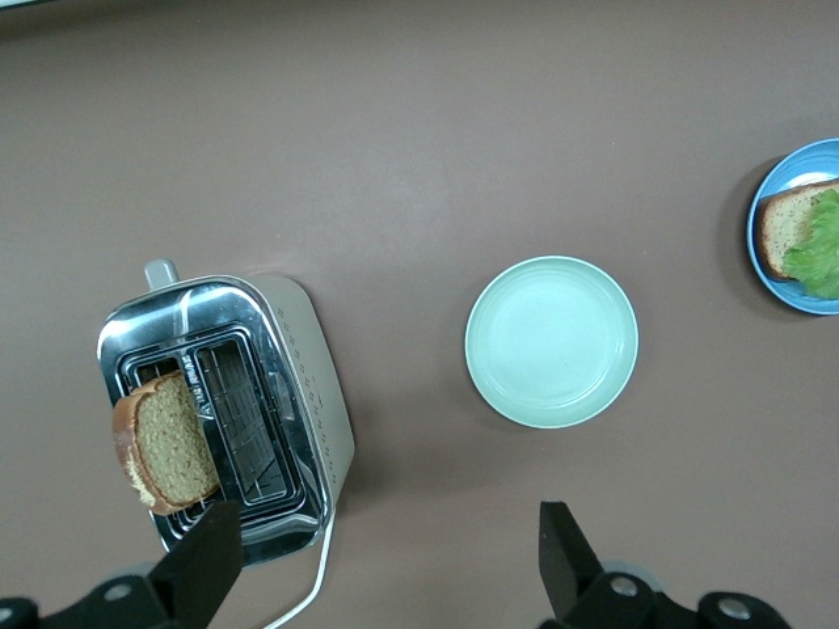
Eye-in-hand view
From the camera's view, which side of the gripper is the toaster on, right or left?

left

If a plan requires the toaster to be left of the gripper in the camera view, is that requirement met?

yes

